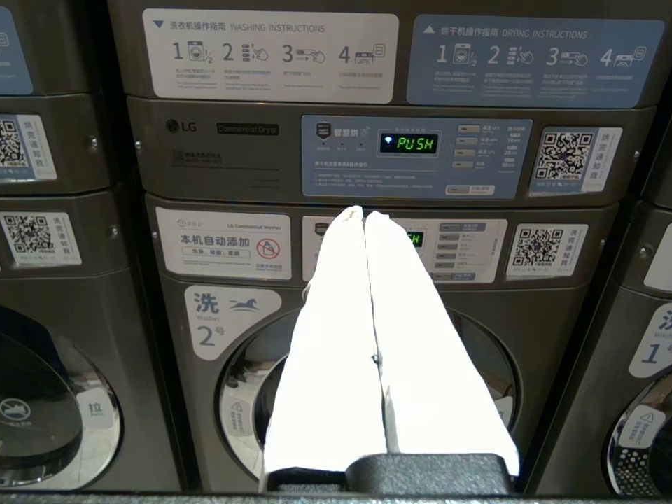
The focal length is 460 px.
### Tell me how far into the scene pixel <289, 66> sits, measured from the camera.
51.9 cm

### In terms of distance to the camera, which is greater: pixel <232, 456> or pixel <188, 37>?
pixel <232, 456>

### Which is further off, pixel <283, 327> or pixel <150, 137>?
pixel <283, 327>

